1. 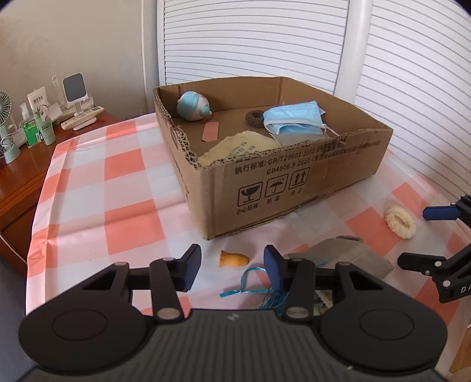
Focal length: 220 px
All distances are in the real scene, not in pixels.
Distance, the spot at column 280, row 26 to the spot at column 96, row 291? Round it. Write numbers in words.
Sixty-three centimetres.
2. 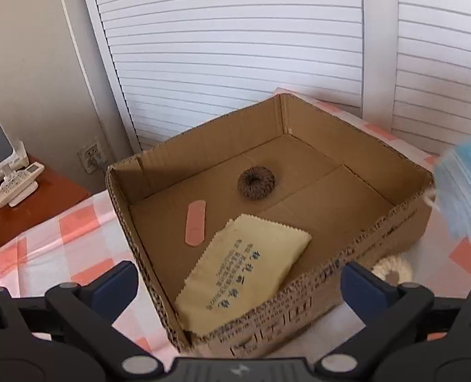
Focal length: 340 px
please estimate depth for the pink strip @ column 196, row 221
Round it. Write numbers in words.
Thirty-six centimetres.
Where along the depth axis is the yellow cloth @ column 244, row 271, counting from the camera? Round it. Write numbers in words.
Thirty centimetres.
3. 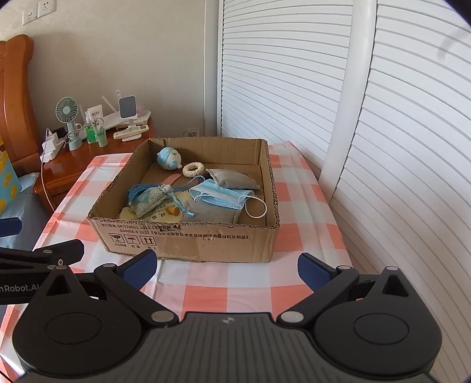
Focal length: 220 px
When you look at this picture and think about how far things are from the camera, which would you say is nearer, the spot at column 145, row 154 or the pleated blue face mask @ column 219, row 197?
The pleated blue face mask @ column 219, row 197.
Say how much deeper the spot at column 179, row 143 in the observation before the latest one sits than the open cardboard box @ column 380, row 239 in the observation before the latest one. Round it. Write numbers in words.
Sixteen centimetres.
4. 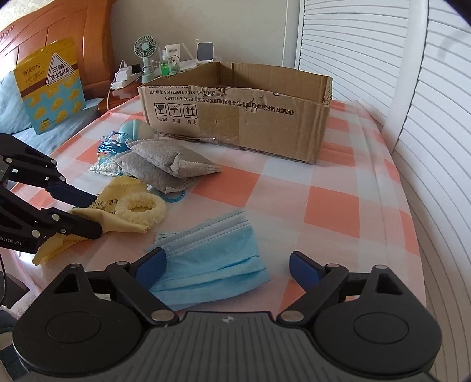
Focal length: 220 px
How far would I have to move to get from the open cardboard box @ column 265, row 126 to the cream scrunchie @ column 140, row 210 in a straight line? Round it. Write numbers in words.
Sixteen centimetres.
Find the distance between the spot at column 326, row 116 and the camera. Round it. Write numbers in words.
Twenty centimetres.
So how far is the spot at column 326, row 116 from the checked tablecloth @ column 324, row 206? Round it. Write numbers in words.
Nine centimetres.
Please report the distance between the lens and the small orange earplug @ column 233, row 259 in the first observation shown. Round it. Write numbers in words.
Seventeen centimetres.
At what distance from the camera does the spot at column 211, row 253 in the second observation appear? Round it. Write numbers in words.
Thirty-two centimetres.
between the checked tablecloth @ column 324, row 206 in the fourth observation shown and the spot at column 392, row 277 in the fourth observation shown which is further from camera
The checked tablecloth @ column 324, row 206 in the fourth observation shown.
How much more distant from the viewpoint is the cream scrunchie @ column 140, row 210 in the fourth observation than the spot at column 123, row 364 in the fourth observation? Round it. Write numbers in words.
Sixteen centimetres.
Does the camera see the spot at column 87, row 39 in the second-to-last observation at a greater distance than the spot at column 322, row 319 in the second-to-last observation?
Yes.
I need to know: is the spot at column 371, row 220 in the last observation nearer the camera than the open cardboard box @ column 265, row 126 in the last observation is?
Yes.
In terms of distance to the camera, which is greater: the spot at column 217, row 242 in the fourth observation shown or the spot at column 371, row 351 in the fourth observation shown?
The spot at column 217, row 242 in the fourth observation shown.
